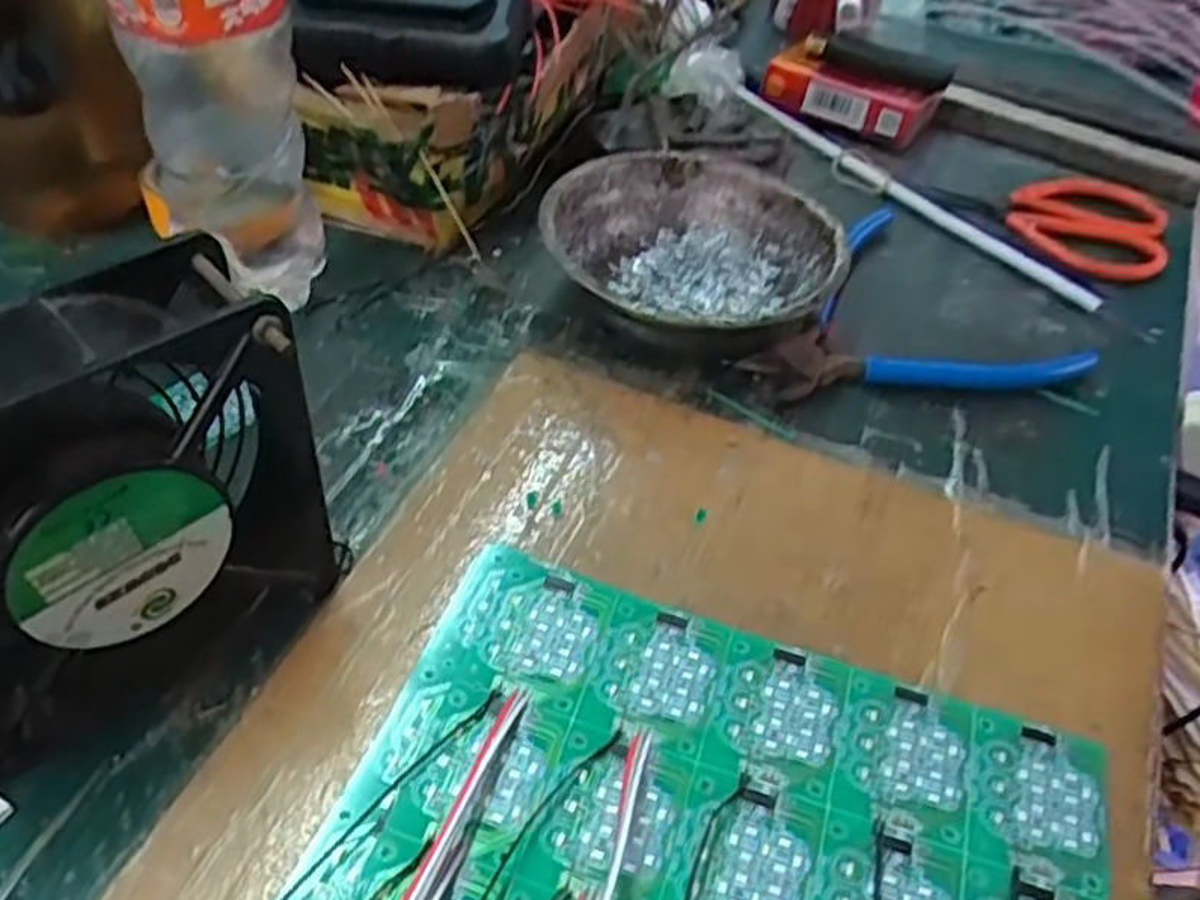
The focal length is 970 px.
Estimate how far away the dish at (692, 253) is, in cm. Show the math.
Edge pixels: (538, 208), (843, 284)
True span ≈ 13.7 cm
Apparent span = √((843 - 538)² + (284 - 208)²) = 314 px
Distance from the camera = focal length × true span / apparent span = 970 × 13.7 / 314 = 42.3 cm
